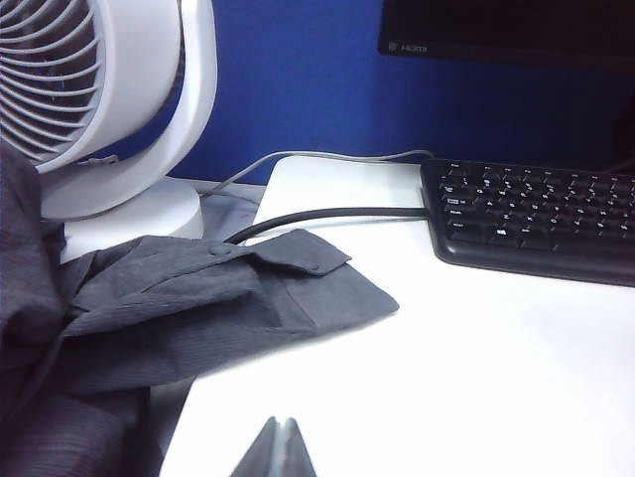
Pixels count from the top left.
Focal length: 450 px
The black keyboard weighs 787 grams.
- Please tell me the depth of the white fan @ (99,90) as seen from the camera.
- Roughly 26.9 centimeters from the viewpoint.
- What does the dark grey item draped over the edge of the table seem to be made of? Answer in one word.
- Fabric
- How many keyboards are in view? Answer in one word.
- One
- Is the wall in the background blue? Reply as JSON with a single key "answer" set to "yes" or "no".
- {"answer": "yes"}
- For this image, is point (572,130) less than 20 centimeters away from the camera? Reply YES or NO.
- NO
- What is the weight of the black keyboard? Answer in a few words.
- 787 grams
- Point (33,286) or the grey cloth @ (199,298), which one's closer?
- Point (33,286) is closest.
